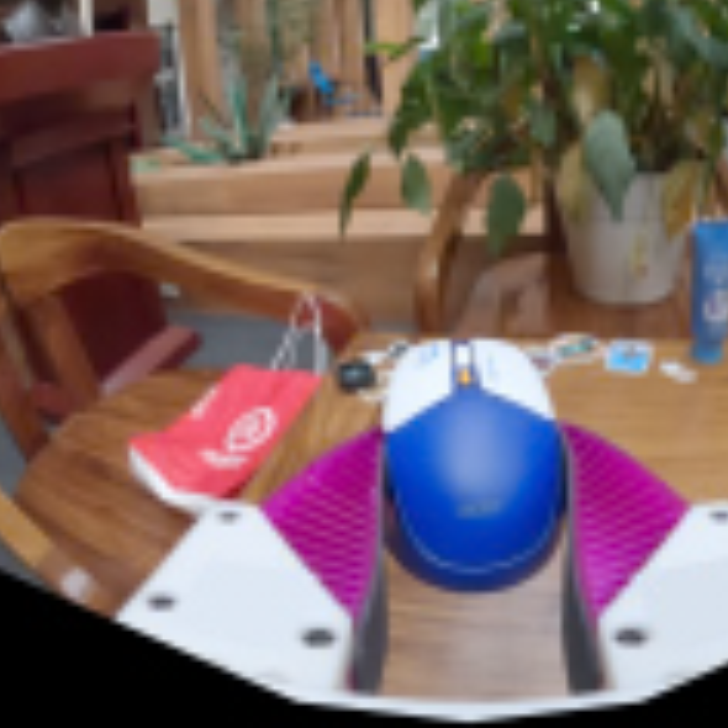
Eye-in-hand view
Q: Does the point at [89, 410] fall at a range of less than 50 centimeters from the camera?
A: No
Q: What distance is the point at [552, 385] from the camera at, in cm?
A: 54
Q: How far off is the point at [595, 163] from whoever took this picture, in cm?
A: 69
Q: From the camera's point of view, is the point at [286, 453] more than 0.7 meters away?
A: No
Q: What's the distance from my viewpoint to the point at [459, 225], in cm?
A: 104
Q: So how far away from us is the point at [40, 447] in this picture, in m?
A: 0.89
